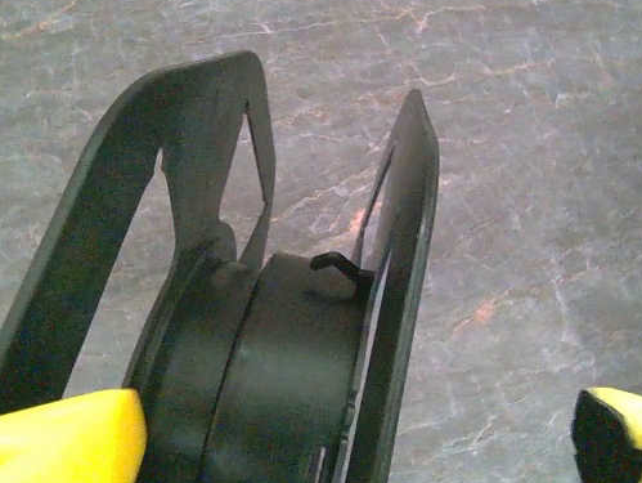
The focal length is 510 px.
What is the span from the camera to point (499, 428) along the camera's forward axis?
33.7 centimetres

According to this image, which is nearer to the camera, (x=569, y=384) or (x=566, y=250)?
(x=569, y=384)

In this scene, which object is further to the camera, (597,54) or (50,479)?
(597,54)

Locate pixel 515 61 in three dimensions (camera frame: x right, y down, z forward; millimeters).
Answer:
(173, -160, 438)

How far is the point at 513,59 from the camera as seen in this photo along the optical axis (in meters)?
0.438

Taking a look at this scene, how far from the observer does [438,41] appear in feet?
1.441

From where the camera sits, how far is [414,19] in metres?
0.446

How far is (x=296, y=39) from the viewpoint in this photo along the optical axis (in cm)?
43.1

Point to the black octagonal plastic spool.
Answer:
(286,369)

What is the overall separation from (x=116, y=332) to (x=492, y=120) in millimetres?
331

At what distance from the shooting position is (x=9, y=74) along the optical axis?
40.3 centimetres

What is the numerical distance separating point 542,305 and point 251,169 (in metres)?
0.240

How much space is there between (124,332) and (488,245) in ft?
0.876

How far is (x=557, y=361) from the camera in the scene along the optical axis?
353 mm

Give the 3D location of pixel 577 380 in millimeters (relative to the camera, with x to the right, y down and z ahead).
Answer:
(181, 98, 349)

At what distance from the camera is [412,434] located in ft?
1.092

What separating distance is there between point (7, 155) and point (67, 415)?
0.371 metres

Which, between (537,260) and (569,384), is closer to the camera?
(569,384)
